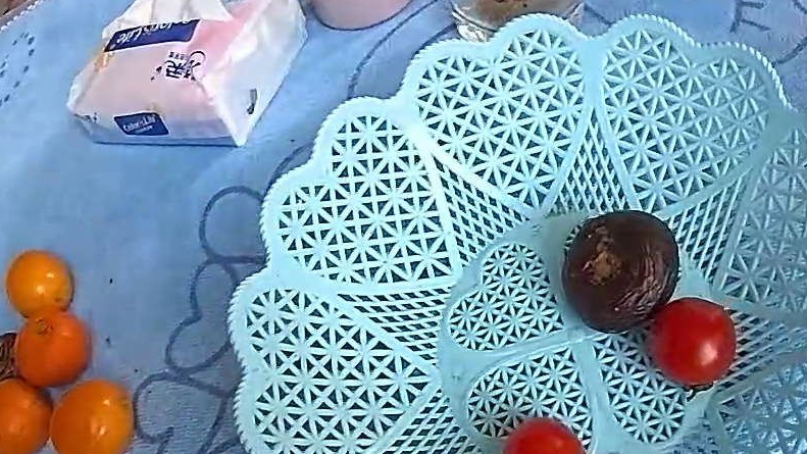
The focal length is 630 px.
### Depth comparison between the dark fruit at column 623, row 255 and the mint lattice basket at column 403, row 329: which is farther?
The mint lattice basket lies farther out.

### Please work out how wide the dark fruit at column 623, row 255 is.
My estimate is 3.9 cm.

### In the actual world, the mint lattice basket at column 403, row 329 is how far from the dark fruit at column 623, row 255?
approx 8.7 cm

